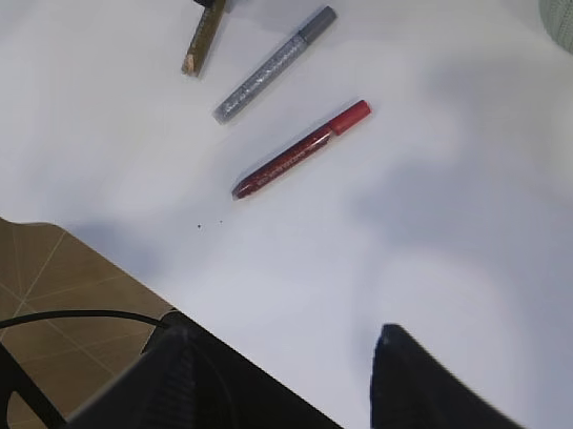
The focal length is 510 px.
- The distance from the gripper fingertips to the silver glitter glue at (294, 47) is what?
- about 35.5 cm
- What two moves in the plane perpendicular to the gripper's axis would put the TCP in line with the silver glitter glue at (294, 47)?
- right: 2.0 cm, then up: 3.5 cm
